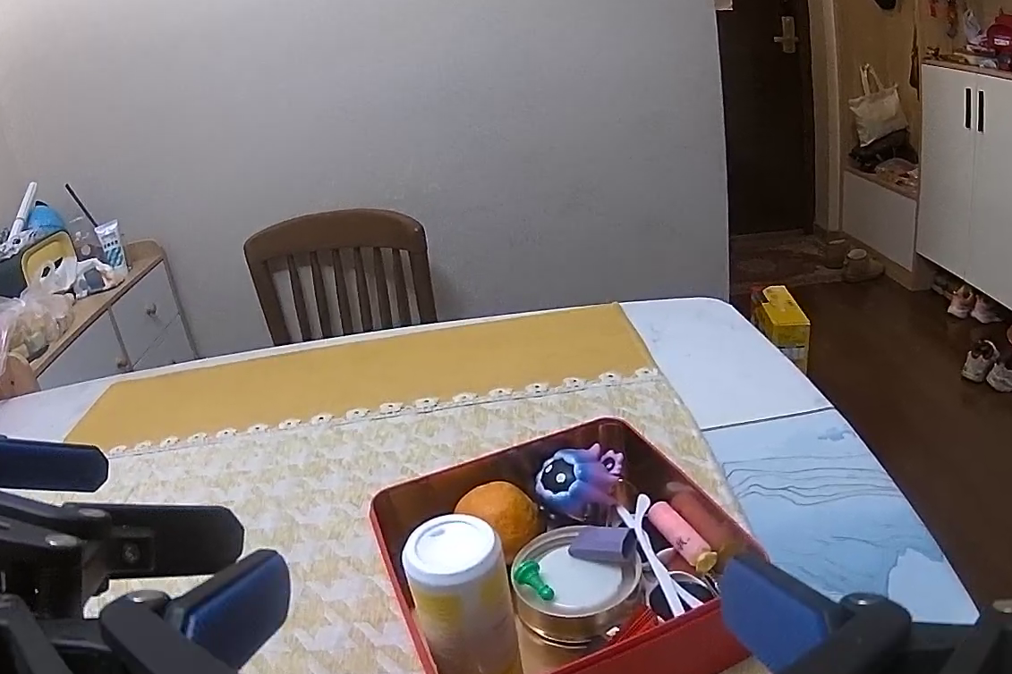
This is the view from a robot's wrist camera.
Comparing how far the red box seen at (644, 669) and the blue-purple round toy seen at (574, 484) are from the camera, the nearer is the red box.
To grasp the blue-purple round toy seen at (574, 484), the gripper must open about 53 mm.
